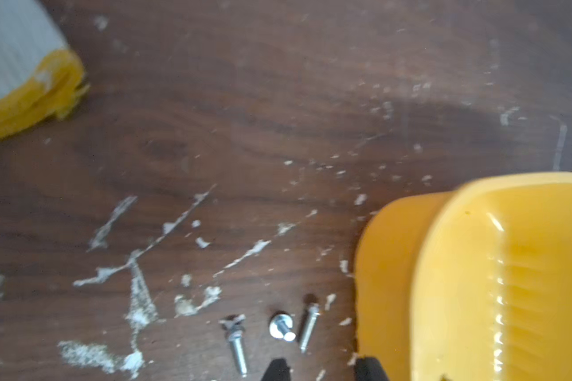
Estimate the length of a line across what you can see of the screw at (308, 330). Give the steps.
Physical size: about 2.7 cm
Edges: (304, 352), (315, 303)
Apparent size = sqrt((315 - 304)^2 + (352 - 303)^2) = 50 px
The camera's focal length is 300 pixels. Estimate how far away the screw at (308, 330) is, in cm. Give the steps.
Depth = focal length * physical size / apparent size = 300 * 2.7 / 50 = 16.2 cm
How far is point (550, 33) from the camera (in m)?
0.27
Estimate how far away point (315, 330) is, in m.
0.17
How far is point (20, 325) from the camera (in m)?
0.12
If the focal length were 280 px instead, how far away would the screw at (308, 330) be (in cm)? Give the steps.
Depth = focal length * physical size / apparent size = 280 * 2.7 / 50 = 15.1 cm
